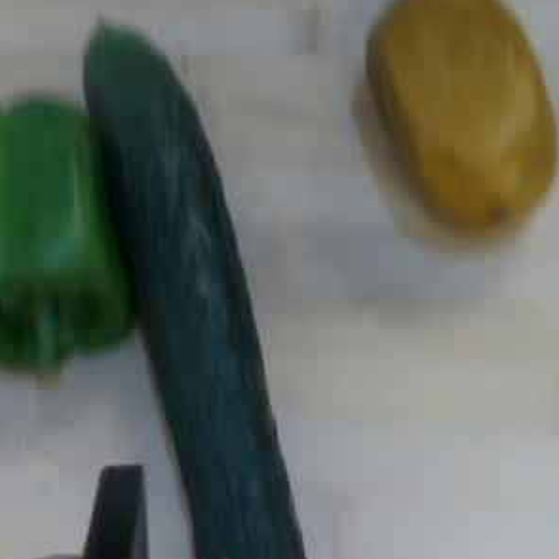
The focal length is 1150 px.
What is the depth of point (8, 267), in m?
0.37
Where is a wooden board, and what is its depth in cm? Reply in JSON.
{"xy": [487, 404], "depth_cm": 39.3}
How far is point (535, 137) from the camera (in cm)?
37.0
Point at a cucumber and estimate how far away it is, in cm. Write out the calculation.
Pixel: (162, 173)
Edge pixels: (153, 364), (257, 339)
Apparent size = √((257 − 153)² + (364 − 339)²) = 107 px
Actual size ≈ 3.6 cm
Distance from the camera = focal length × actual size ÷ apparent size = 1150 × 3.6 ÷ 107 = 38.7 cm
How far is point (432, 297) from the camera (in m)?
0.41
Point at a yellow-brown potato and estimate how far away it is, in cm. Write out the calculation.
Pixel: (453, 69)
Edge pixels: (394, 141), (538, 68)
Apparent size = √((538 − 394)² + (141 − 68)²) = 161 px
Actual size ≈ 5.0 cm
Distance from the camera = focal length × actual size ÷ apparent size = 1150 × 5.0 ÷ 161 = 35.7 cm
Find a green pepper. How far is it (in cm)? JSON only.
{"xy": [25, 274], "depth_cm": 37.1}
